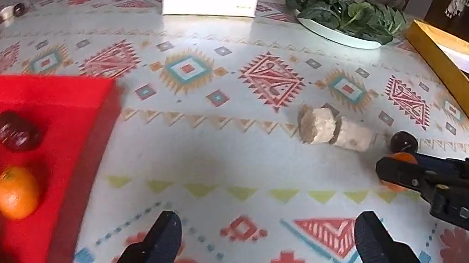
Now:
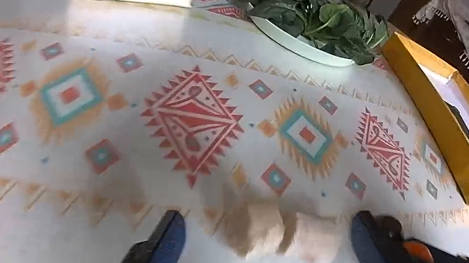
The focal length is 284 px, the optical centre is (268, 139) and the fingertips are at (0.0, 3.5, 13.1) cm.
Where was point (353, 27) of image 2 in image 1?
[374, 17]
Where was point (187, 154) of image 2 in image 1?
[271, 97]
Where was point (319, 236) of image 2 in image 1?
[357, 128]
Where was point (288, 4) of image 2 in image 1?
[324, 7]
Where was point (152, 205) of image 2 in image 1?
[254, 121]
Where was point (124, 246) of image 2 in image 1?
[237, 140]
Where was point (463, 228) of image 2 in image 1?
out of view
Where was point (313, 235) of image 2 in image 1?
[354, 127]
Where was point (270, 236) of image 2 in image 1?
[326, 127]
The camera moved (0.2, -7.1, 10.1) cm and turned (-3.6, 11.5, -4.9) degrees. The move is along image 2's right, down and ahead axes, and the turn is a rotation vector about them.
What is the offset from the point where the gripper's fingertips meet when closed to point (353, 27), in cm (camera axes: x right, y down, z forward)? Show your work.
In image 1: (374, 17)
Lens distortion: too large to triangulate
Depth by eye ≈ 28.5 cm
Right of the camera ≈ 9.3 cm
Down from the camera ≈ -12.3 cm
Offset = (right, down, depth) − fingertips = (9.3, -12.3, 28.5) − (0.0, 3.5, 13.1) = (9.3, -15.8, 15.4) cm
Would closing now pinch that exact spot? no
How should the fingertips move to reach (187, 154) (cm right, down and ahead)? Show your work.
In image 1: (271, 97)
Lens distortion: small
Corrected for the turn = (271, 97) rotated by (3.6, -11.5, 4.9) degrees = (218, 76)
Shift in y = 76 − 154 = -78 px
Pixels from centre = 76 − 139 = -63 px
Depth = (focal length × move down − pixels from centre × move ahead) ÷ shift = (284 × (-7.1) − (-63) × 10.1) ÷ (-78) = (-2016.4 − (-636.3)) ÷ (-78) = -1380.1 ÷ (-78) = 17.7 cm
Right of the camera ≈ -5.2 cm
Down from the camera ≈ 1.0 cm
Offset = (right, down, depth) − fingertips = (-5.2, 1.0, 17.7) − (0.0, 3.5, 13.1) = (-5.2, -2.5, 4.6) cm
Would closing now pinch that exact spot? no
